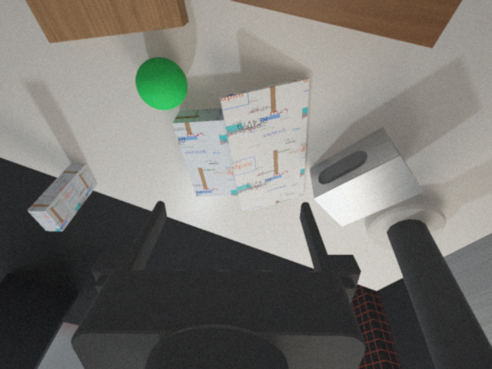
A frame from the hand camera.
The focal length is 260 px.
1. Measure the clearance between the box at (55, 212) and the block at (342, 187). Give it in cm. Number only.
27.3
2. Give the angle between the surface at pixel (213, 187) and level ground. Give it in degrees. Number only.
0
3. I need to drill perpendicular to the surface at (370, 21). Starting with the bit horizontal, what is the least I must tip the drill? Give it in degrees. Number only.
90
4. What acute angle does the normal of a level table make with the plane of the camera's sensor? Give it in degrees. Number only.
47
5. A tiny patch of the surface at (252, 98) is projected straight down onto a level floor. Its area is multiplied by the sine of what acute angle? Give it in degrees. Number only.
69
